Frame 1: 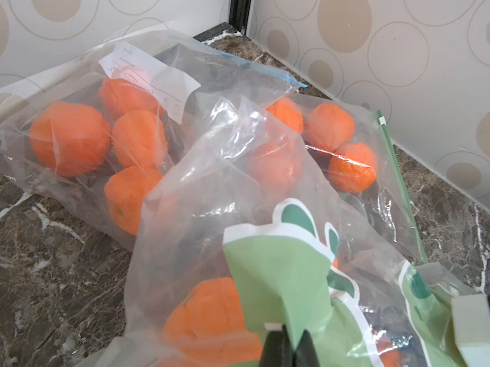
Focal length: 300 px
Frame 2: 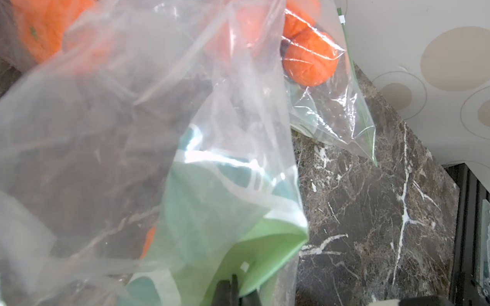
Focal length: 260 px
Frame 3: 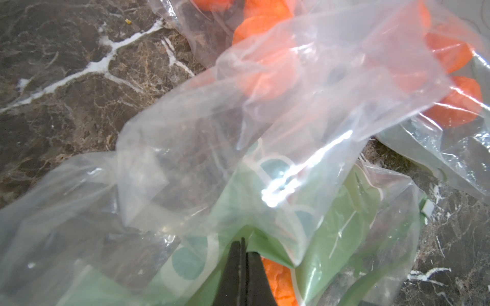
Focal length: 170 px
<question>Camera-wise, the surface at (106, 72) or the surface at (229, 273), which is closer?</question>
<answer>surface at (229, 273)</answer>
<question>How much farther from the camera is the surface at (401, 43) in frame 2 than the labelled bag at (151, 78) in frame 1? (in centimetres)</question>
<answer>9.8</answer>
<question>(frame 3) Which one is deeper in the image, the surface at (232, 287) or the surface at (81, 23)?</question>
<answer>surface at (81, 23)</answer>
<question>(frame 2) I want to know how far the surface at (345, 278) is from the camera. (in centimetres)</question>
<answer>30.5</answer>
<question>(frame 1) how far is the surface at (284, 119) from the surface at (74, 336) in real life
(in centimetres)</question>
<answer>31.4</answer>
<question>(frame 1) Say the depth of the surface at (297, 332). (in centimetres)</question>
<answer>8.7</answer>
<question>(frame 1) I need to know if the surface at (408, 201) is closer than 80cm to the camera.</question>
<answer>Yes</answer>
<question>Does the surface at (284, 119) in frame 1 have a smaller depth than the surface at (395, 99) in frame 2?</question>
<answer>Yes</answer>
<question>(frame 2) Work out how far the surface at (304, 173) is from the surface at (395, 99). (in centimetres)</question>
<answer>33.6</answer>
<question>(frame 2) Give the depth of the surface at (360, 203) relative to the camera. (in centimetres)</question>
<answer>35.6</answer>
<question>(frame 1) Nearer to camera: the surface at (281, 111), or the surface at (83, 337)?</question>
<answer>surface at (83, 337)</answer>
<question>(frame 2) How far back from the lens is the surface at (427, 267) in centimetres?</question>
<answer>38.3</answer>
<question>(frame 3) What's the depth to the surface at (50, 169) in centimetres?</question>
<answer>14.2</answer>
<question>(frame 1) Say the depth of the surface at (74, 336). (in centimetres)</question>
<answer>30.2</answer>
